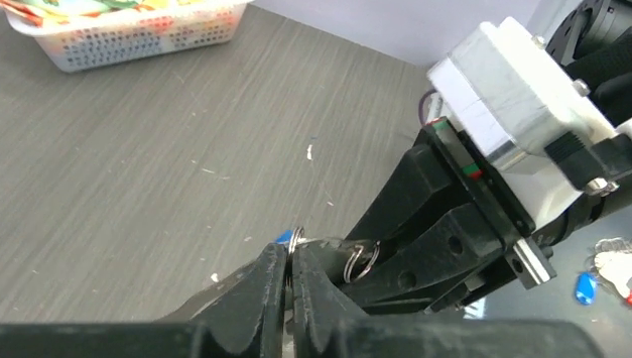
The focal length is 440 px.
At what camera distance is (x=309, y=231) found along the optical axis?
562mm

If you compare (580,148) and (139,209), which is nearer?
(580,148)

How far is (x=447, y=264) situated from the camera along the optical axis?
175mm

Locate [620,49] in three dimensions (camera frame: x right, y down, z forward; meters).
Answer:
(0.120, -0.051, 0.180)

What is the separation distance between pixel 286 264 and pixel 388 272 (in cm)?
8.7

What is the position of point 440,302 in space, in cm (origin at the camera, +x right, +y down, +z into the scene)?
(6.3, 6.2, 21.9)

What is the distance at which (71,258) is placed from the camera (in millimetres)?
477

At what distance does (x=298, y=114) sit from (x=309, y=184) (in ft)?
0.429

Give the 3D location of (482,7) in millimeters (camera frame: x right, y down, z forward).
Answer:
(271, -279, 737)

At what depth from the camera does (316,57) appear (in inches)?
30.20

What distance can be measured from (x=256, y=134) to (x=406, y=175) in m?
0.475

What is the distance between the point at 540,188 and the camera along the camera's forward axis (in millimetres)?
159

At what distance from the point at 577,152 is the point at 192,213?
0.480 m

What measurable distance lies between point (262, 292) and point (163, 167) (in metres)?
0.516

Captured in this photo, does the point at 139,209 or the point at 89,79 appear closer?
the point at 139,209

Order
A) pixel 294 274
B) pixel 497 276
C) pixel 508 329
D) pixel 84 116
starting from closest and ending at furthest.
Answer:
1. pixel 508 329
2. pixel 294 274
3. pixel 497 276
4. pixel 84 116

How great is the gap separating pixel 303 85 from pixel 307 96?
0.083 ft

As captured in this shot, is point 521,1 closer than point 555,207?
No

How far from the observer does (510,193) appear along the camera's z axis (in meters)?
0.170

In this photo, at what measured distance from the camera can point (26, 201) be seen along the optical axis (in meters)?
0.506

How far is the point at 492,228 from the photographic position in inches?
6.59

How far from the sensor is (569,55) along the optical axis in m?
0.249

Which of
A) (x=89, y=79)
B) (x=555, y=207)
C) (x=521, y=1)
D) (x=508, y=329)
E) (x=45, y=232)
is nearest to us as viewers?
(x=508, y=329)
